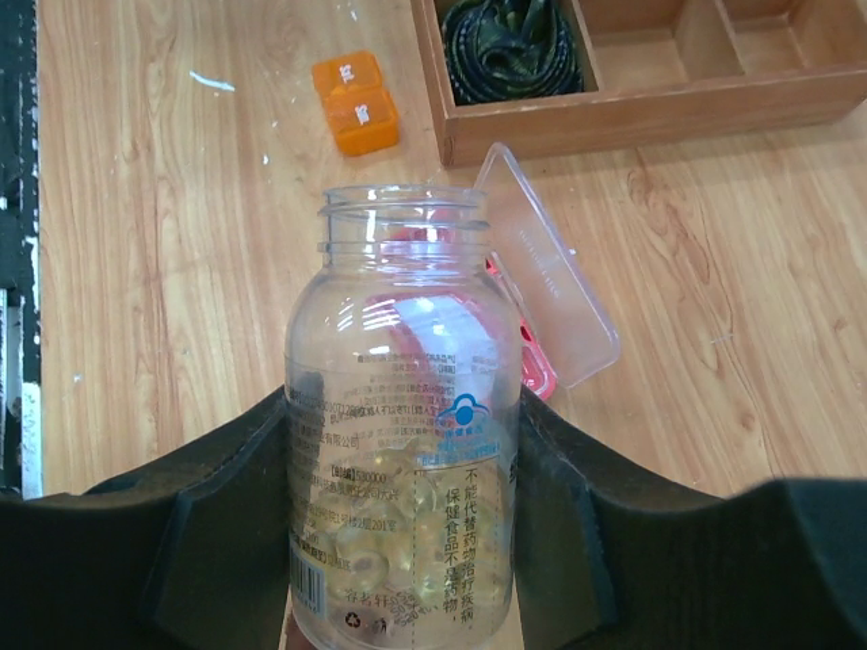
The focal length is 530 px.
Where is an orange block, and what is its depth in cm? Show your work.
Position in the image: (362, 115)
Endpoints: (331, 129), (396, 111)
Apparent size = sqrt((396 - 331)**2 + (129 - 111)**2) = 67 px
True size ~ 4.0 cm
Distance = focal length * true size / apparent size = 530 * 4.0 / 67 = 31.6 cm
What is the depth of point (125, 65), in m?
0.343
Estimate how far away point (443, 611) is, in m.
0.097
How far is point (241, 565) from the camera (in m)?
0.090
